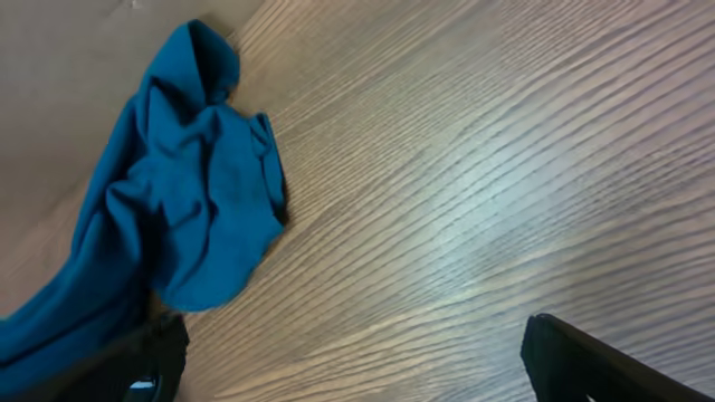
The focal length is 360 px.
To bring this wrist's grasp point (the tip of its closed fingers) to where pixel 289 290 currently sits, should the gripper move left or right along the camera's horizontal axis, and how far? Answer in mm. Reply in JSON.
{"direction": "left", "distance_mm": 67}

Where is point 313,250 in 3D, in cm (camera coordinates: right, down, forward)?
(-4.2, 5.2, 36.8)

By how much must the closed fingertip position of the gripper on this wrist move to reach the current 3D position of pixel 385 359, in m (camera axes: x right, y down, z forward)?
(0.029, 0.110, 0.233)

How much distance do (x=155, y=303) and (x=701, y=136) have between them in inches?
21.92

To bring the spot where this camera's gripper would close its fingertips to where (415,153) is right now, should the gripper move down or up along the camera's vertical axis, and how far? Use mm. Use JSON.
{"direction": "up", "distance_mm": 76}

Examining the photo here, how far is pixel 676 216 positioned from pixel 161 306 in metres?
0.520

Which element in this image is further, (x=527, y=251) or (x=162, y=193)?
(x=162, y=193)

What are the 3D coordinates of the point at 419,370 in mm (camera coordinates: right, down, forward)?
(57, 149, 314)

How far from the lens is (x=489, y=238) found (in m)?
0.295

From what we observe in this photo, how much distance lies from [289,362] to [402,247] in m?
0.173

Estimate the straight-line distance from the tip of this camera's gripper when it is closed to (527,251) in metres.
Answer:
0.231

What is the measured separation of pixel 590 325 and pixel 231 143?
0.368 m

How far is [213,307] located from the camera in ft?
1.318

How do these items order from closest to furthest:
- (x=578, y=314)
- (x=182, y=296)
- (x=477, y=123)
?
(x=578, y=314), (x=477, y=123), (x=182, y=296)

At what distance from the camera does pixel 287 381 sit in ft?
1.222

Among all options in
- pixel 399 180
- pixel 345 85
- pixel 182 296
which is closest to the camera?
pixel 399 180

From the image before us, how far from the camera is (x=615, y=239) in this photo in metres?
0.258

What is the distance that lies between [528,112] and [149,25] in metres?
0.396

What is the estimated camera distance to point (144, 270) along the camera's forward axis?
40.8 cm

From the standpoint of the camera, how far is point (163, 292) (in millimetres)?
408

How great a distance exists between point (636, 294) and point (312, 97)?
1.063 feet

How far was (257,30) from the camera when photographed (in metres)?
0.420

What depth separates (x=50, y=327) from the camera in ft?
1.099

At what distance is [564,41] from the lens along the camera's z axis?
27.9cm

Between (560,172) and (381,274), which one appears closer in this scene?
(560,172)

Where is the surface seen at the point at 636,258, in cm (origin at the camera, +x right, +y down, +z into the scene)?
(19.8, 4.1, 25.2)

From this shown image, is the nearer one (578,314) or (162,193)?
(578,314)
